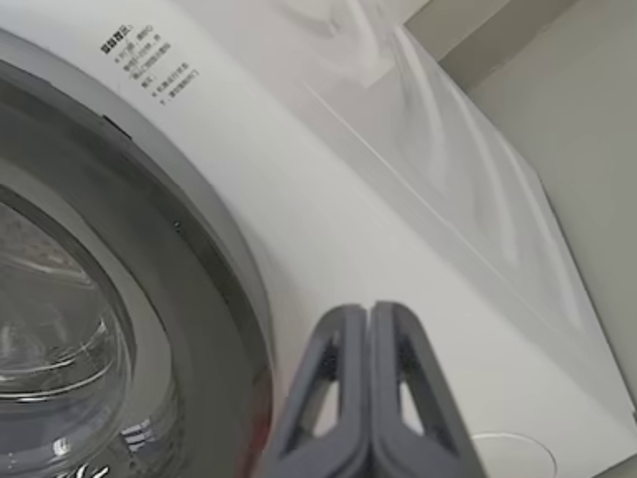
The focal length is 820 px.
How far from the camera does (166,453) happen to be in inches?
21.85

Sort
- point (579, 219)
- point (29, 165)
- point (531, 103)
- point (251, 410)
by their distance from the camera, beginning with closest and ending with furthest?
point (29, 165) < point (251, 410) < point (579, 219) < point (531, 103)

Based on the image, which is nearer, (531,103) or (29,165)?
(29,165)

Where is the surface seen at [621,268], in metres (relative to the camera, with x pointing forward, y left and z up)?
(0.773, -0.288, -0.027)

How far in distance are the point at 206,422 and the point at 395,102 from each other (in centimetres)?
25.6

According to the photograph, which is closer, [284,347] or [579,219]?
[284,347]

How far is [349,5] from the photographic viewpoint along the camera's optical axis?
0.65m

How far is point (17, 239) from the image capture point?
1.747ft

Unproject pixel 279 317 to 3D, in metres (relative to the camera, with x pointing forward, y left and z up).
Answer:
(0.517, 0.025, -0.049)

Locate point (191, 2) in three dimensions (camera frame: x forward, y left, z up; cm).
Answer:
(42.0, 6.7, 12.4)

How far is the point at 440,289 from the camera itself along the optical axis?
0.50 meters

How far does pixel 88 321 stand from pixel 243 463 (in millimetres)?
149

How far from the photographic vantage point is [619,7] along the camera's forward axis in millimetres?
1068

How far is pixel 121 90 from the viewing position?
436 mm

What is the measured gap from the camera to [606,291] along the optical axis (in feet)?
2.53

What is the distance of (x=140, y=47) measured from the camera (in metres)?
0.42

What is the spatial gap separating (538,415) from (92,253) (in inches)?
12.34

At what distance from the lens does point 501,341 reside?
520 millimetres

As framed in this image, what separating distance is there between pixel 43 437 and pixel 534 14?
87.6cm

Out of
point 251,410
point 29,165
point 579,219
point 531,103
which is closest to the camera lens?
point 29,165

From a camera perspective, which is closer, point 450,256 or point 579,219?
point 450,256

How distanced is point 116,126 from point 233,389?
0.17 metres

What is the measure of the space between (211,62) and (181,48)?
1.7 centimetres
